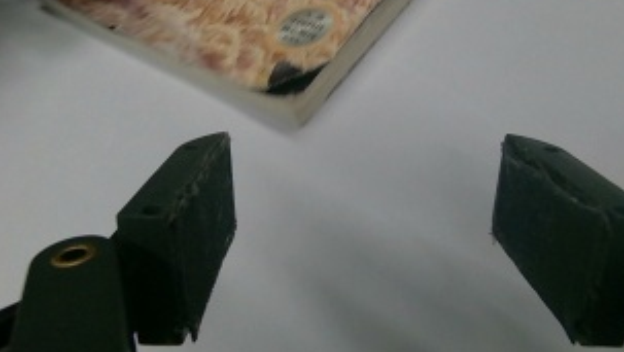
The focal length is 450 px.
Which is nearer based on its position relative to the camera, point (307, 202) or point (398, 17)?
point (307, 202)

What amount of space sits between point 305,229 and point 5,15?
22.3 centimetres

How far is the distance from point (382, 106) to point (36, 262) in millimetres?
116

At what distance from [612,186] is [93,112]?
181 mm

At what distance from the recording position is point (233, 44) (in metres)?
0.179

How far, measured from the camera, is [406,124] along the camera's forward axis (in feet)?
0.487

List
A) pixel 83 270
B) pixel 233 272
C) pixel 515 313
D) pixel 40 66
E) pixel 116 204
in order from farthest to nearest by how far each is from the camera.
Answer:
pixel 40 66 → pixel 116 204 → pixel 233 272 → pixel 515 313 → pixel 83 270

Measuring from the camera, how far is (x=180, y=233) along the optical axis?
0.235ft

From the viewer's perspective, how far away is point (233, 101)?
0.561 ft

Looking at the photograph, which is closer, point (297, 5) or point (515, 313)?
point (515, 313)

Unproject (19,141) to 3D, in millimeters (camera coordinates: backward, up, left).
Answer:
(-184, 14, 118)

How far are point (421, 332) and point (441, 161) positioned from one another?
5.2 centimetres

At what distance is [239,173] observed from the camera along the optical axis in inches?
5.97

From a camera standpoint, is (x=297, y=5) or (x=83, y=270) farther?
(x=297, y=5)

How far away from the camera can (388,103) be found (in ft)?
0.508

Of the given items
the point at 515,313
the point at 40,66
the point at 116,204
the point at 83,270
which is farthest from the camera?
the point at 40,66

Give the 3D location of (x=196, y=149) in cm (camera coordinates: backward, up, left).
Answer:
(-9.0, 0.5, 2.3)

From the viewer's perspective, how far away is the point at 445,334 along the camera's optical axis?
4.38 inches

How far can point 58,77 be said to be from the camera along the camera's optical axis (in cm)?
20.2

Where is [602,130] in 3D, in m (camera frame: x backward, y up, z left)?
(-0.132, 0.014, -0.089)

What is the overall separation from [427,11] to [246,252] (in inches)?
4.69

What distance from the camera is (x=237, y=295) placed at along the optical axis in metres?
0.129

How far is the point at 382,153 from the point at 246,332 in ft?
0.220
